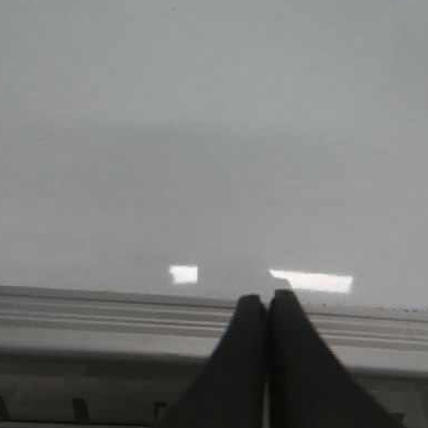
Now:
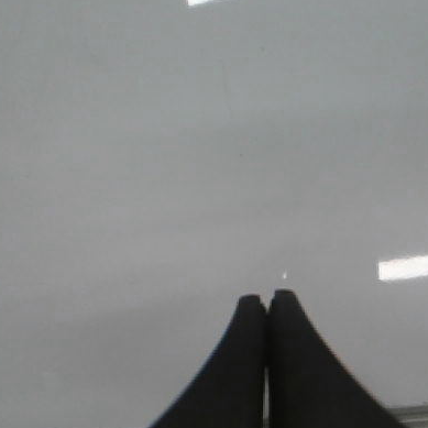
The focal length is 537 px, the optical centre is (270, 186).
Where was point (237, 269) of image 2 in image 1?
[139, 134]
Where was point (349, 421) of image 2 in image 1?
on the gripper
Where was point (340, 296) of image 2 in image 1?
[245, 187]
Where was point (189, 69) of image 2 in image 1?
out of view
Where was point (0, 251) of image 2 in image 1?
out of view
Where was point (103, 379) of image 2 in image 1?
out of view
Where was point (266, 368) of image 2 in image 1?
on the gripper
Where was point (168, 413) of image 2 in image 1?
on the gripper
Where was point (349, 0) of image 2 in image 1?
out of view
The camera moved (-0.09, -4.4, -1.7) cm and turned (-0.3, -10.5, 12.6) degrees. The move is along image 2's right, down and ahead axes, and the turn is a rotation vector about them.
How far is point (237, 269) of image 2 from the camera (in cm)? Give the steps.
In image 1: (139, 134)
Lens distortion: small
Without the rotation = (139, 134) rotated by (0.3, 10.5, -12.6) degrees = (231, 151)
Shift in y = 151 - 269 = -118 px
Pixels from centre = 151 - 186 = -35 px
Depth = (focal length * move down - pixels from centre * move ahead) / shift = (537 * (-4.4) - (-35) * (-1.7)) / (-118) = (-2362.8 - 59.5) / (-118) = -2422.3 / (-118) = 20.5 cm
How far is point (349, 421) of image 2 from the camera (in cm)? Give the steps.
In image 1: it moves with the camera, so can't triangulate
Depth: about 6.9 cm
